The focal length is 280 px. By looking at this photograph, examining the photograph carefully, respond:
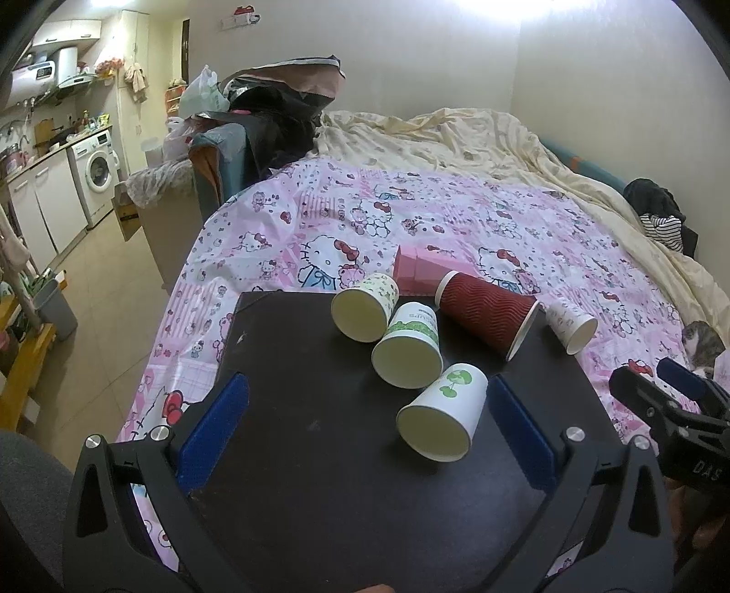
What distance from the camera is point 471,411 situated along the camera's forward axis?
0.209 m

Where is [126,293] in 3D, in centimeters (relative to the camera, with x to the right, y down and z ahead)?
(-120.0, 0.4, 102.3)

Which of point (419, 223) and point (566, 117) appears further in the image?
point (566, 117)

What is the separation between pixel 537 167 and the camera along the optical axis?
3.666ft

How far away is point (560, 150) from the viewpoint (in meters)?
1.079

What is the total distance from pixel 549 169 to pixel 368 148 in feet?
2.871

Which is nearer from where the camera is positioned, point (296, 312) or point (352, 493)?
point (352, 493)

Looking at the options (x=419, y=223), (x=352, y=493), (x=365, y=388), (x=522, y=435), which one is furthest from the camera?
(x=419, y=223)

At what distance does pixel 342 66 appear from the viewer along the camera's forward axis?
4.031 ft

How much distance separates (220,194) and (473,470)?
0.610 meters

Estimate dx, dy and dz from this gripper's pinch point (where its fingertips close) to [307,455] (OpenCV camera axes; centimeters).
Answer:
(-5.4, 11.4, 9.0)

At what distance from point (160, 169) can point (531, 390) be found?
99.2 centimetres

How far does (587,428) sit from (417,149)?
3.981ft

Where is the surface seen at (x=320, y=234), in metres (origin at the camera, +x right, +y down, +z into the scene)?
(-0.087, -0.110, 0.514)

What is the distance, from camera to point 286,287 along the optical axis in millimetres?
401

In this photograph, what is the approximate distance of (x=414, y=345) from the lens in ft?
0.865

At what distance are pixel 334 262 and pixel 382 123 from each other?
1268 mm

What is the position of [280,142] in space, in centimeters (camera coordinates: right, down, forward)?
(-34.6, -60.2, 97.4)

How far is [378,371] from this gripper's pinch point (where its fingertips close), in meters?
0.167

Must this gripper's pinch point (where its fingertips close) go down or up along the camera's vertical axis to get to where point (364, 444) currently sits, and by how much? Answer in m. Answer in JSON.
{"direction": "down", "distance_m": 0.107}

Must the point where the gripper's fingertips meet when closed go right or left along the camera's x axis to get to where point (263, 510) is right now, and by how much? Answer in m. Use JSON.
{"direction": "left", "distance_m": 0.086}

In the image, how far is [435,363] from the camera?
267mm

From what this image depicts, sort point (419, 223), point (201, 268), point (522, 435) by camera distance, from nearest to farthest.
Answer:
1. point (522, 435)
2. point (201, 268)
3. point (419, 223)

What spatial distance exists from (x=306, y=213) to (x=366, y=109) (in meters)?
1.255

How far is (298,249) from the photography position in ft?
1.482

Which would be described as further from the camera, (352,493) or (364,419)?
(364,419)

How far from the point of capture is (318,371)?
29.8 cm
